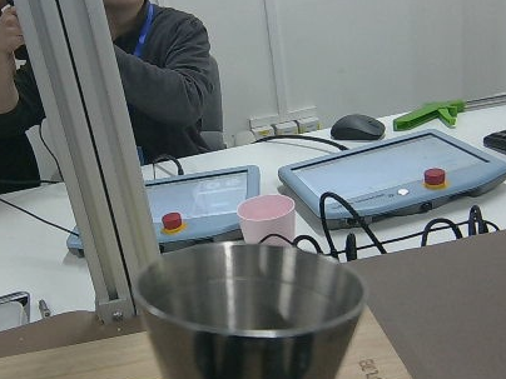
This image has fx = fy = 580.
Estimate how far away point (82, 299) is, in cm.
77.8
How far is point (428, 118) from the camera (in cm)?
116.7
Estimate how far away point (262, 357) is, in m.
0.099
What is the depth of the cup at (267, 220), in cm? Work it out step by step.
Real size: about 6.9 cm
Edges: (239, 220), (294, 220)
Apparent size = 294 - 239 = 55 px
Distance = focal length * real size / apparent size = 580 * 6.9 / 55 = 72.8 cm
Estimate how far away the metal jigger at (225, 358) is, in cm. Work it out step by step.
Real size: about 3.4 cm
Edges: (157, 358), (341, 358)
Apparent size = 341 - 157 = 184 px
Distance = focal length * real size / apparent size = 580 * 3.4 / 184 = 10.7 cm
